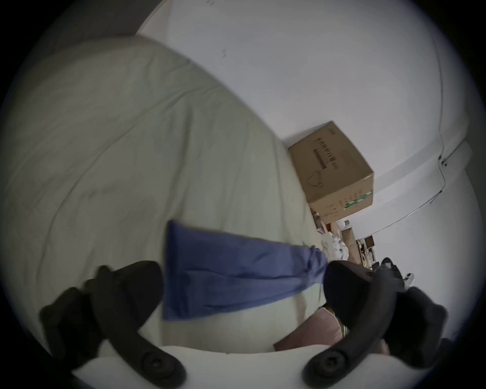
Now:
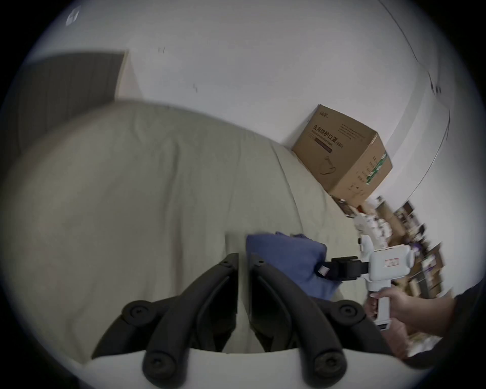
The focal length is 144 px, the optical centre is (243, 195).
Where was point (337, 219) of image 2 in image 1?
[310, 231]
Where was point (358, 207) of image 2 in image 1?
[328, 224]
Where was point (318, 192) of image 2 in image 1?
[301, 200]
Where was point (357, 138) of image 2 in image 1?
[353, 168]
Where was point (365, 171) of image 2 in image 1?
[347, 198]
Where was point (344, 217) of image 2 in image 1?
[315, 231]
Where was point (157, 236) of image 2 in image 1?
[155, 218]
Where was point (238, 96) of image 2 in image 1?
[261, 79]
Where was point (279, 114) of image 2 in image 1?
[291, 113]
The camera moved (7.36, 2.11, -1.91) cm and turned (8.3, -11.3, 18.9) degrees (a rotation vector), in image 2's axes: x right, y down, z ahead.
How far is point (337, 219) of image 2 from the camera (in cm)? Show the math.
Same point in image 1: (310, 231)
Lens distortion: too large to triangulate
Estimated depth ≈ 57.9 cm
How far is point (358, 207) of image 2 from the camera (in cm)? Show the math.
Same point in image 1: (328, 224)
Lens distortion: too large to triangulate
Estimated depth ≈ 98.3 cm
